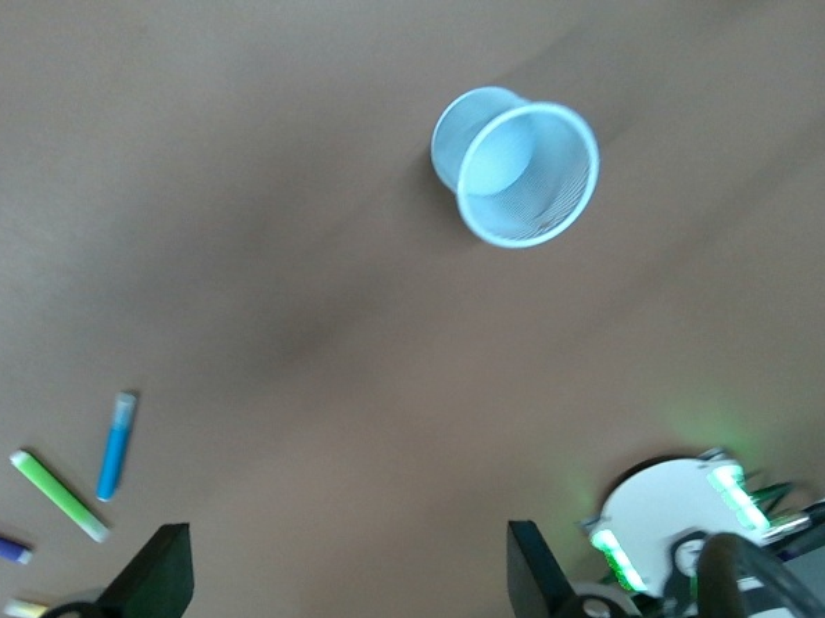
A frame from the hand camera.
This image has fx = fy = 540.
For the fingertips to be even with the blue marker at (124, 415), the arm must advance 12.9 inches.
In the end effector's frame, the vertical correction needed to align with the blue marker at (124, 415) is 2.1 inches down.
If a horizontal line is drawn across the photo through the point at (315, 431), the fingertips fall below it.
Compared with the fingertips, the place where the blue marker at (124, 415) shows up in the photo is higher.
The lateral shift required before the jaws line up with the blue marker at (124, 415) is 8.9 inches left.
